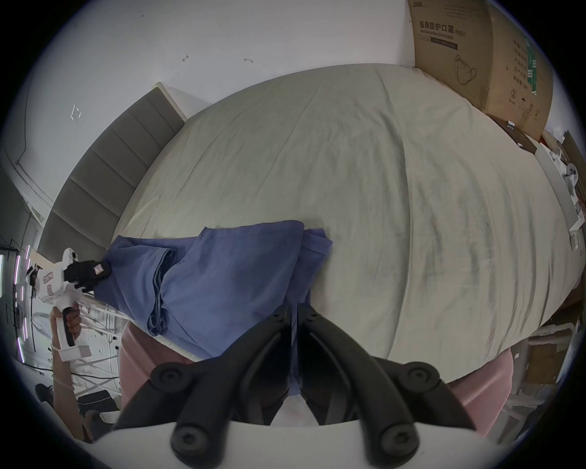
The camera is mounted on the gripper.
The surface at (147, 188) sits 0.496 metres from the camera.
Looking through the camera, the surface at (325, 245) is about 0.194 metres away.
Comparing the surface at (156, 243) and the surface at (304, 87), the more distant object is the surface at (304, 87).
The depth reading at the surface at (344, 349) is 0.061 metres.
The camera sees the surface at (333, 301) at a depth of 0.168 metres.
